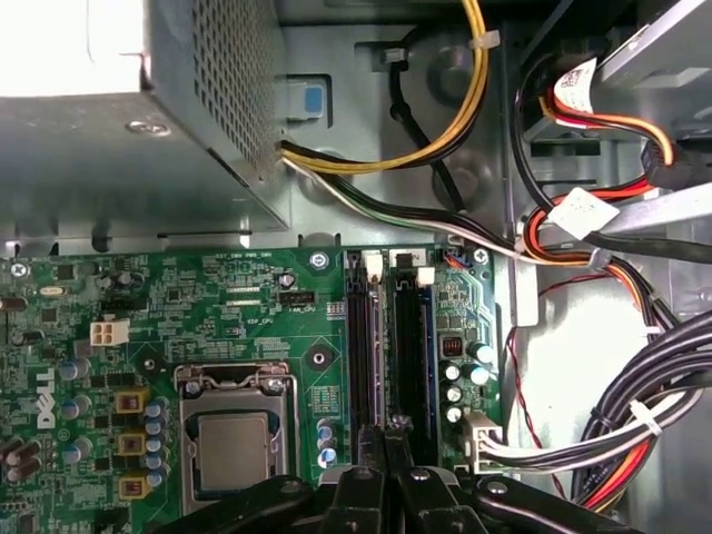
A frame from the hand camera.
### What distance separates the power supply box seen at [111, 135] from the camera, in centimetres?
7.1 centimeters

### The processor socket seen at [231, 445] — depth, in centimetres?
18.9 centimeters

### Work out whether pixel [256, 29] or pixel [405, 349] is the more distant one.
Pixel [405, 349]

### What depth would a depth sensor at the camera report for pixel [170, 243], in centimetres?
20.1 centimeters

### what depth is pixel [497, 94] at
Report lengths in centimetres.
21.1 centimeters

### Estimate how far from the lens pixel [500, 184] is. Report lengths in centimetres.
21.0 centimeters

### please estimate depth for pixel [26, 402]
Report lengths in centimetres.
19.3 centimeters

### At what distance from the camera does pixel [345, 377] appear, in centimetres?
19.6 centimeters

